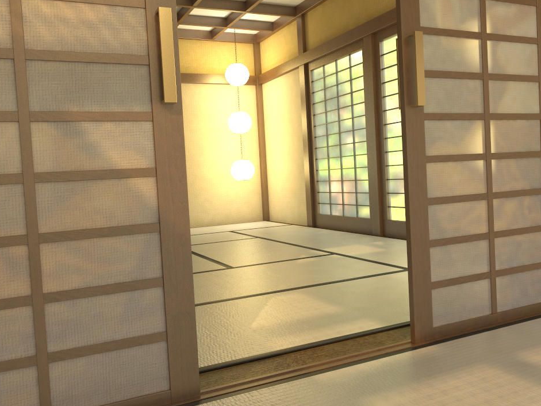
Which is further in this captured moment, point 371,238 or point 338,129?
point 338,129

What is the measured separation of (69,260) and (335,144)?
17.1 ft

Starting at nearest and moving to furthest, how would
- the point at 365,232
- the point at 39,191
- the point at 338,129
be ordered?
the point at 39,191 → the point at 365,232 → the point at 338,129

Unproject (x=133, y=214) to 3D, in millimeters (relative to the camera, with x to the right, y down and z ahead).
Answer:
(-439, 36, 1641)

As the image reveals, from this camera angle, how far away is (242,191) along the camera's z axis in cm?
827

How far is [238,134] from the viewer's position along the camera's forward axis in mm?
8222

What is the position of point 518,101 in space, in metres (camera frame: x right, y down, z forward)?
(1.17, -0.48, 2.38)

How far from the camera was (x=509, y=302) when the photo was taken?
7.83 ft

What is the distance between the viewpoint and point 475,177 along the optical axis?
2.27 m

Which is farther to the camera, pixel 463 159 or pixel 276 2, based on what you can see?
pixel 276 2

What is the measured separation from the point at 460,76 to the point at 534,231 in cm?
85

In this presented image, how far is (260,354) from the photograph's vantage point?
2.11m

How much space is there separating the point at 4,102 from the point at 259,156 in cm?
694

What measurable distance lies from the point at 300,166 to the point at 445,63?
5144 millimetres

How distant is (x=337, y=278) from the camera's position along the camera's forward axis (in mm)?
3537

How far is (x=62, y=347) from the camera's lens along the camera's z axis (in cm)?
156

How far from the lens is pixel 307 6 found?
21.9 feet

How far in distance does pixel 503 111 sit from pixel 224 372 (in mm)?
1693

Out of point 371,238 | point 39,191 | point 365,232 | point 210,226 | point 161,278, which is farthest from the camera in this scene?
point 210,226

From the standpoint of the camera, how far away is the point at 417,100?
6.75 feet

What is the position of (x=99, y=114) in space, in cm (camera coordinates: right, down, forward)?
(-53, -27, 158)

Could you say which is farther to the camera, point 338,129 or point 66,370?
point 338,129

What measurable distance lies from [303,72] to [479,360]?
219 inches
